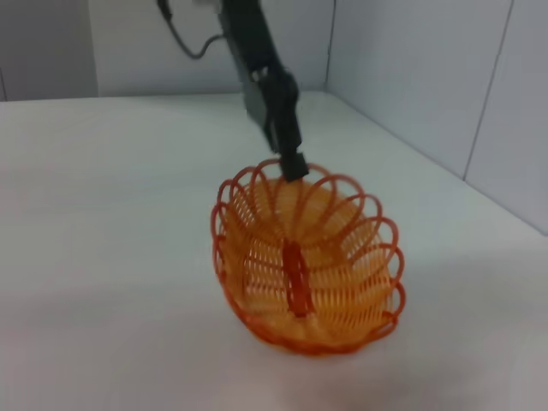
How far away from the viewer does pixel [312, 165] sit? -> About 595 millimetres
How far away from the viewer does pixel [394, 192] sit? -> About 641 millimetres
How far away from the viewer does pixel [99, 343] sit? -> About 385 millimetres
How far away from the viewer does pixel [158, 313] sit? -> About 416 millimetres
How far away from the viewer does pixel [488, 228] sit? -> About 577 millimetres
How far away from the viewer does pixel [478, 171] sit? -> About 657 millimetres
